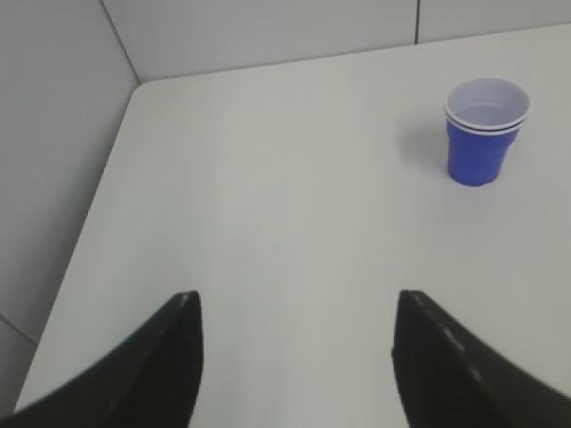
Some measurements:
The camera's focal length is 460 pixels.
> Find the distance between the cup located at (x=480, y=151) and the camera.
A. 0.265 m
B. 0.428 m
B
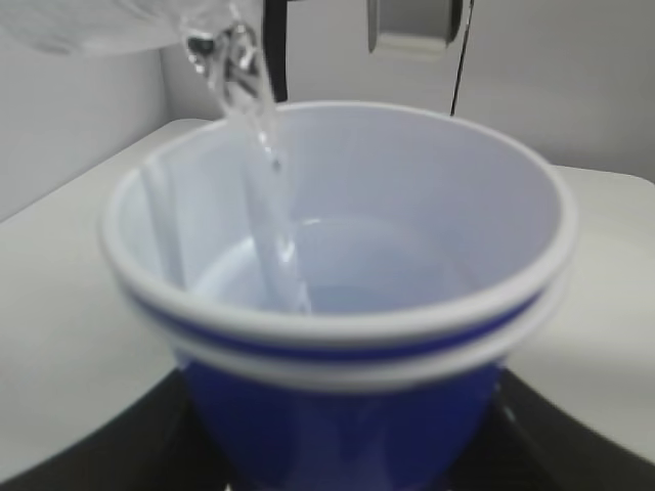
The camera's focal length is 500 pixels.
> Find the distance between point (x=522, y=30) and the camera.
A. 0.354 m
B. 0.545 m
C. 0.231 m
B
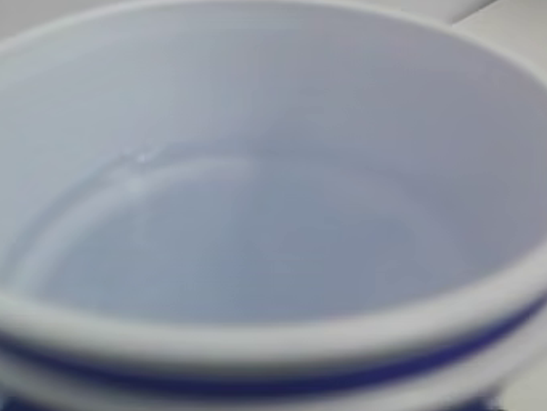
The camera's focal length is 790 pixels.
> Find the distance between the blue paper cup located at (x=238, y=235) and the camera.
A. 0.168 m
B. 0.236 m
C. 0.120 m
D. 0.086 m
C
